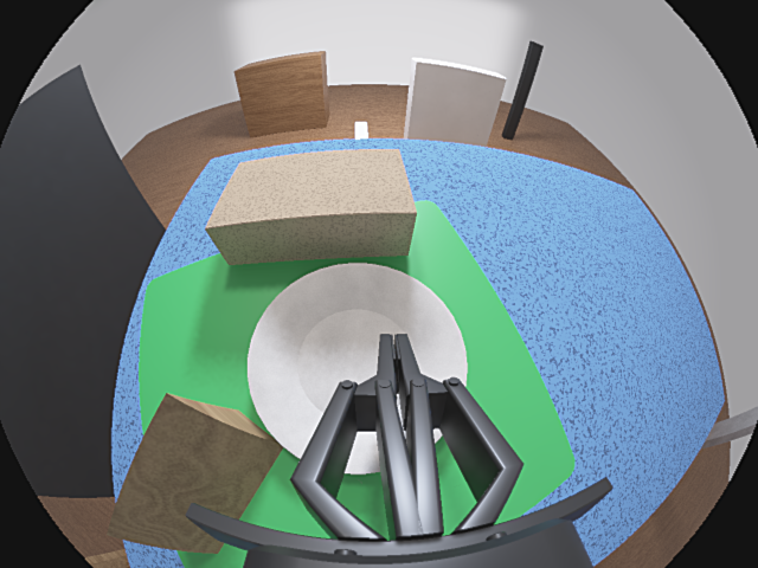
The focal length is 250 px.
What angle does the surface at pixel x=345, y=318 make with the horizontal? 0 deg
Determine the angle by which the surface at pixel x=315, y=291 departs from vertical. 63 deg
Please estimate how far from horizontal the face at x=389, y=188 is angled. 0 deg
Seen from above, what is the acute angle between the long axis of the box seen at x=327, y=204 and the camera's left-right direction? 4 deg
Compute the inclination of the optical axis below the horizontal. 59 deg
